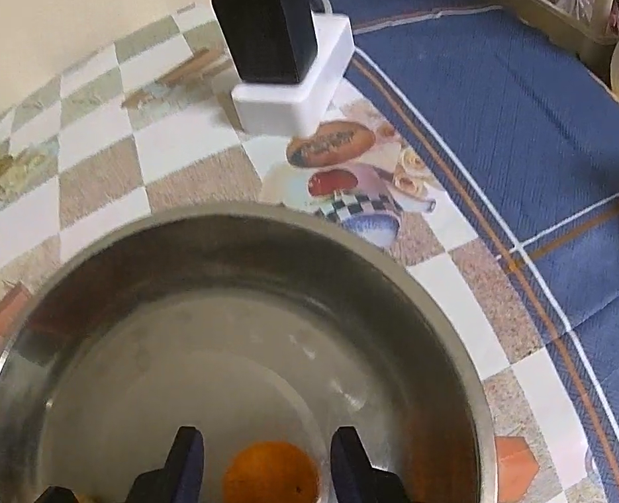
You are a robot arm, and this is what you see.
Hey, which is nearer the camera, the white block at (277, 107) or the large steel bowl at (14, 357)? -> The large steel bowl
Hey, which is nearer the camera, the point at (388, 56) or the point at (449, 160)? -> The point at (449, 160)
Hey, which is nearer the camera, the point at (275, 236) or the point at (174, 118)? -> The point at (275, 236)
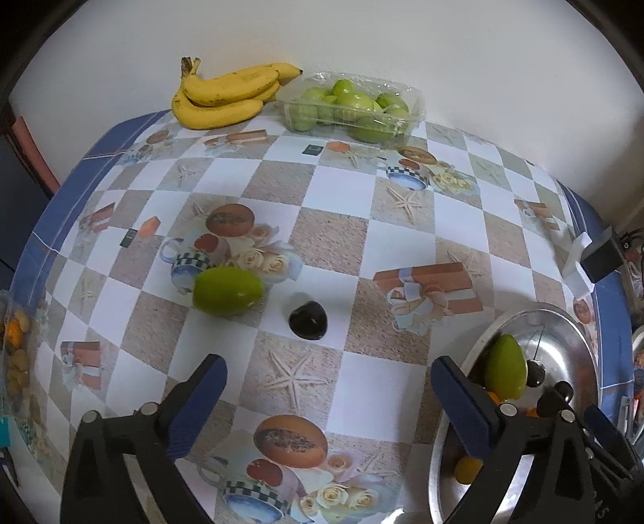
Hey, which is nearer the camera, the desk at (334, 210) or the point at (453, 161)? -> The desk at (334, 210)
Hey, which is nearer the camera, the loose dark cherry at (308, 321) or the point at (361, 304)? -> The loose dark cherry at (308, 321)
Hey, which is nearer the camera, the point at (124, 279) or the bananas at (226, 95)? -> The point at (124, 279)
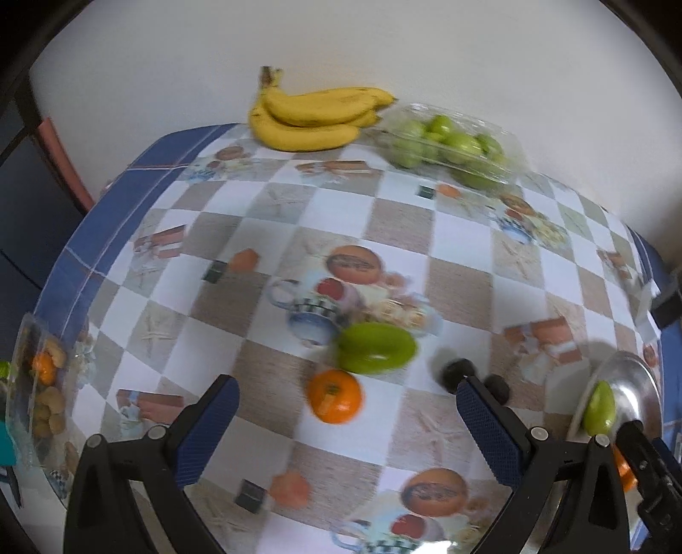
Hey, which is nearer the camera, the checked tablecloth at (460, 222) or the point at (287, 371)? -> The point at (287, 371)
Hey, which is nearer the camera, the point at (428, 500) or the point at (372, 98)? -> The point at (428, 500)
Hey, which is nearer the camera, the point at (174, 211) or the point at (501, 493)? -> The point at (501, 493)
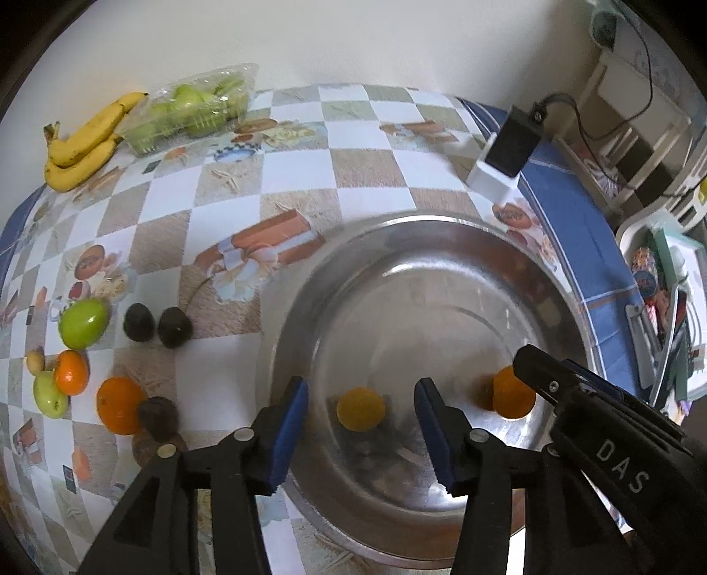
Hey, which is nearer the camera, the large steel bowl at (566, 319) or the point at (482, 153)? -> The large steel bowl at (566, 319)
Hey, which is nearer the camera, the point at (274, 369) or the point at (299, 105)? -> The point at (274, 369)
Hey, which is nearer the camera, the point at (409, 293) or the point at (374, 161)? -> The point at (409, 293)
